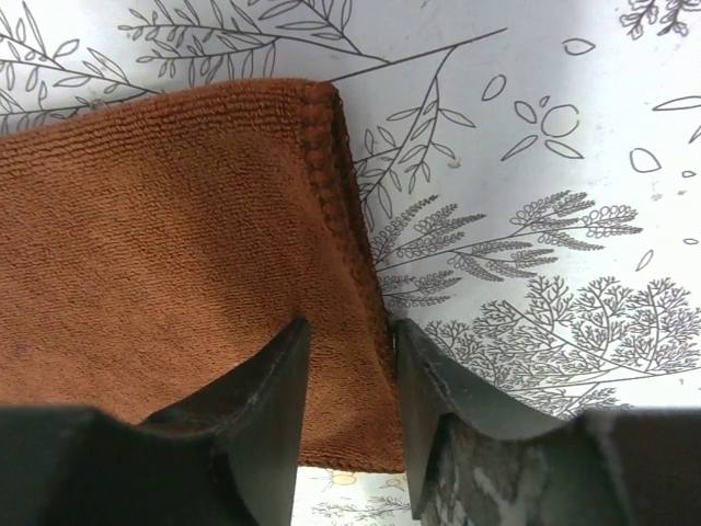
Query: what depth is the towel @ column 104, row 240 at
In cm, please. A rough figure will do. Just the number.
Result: 13
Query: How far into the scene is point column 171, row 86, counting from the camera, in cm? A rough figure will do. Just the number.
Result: 11
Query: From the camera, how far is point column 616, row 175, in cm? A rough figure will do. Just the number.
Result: 11
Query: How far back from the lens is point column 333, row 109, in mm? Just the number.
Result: 102
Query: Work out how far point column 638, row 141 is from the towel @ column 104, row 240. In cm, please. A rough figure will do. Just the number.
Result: 14
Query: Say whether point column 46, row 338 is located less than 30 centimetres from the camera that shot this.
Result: yes
